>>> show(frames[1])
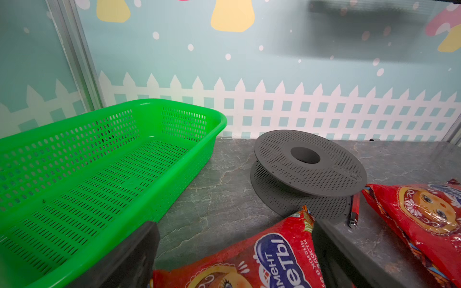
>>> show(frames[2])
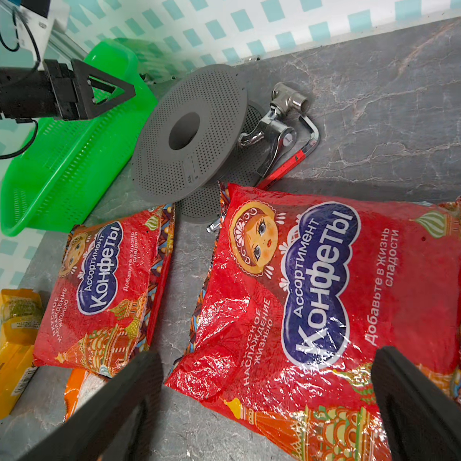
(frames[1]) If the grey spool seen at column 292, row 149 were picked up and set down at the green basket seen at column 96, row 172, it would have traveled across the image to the left.
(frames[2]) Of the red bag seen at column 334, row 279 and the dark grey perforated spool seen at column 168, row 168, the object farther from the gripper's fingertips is the dark grey perforated spool.
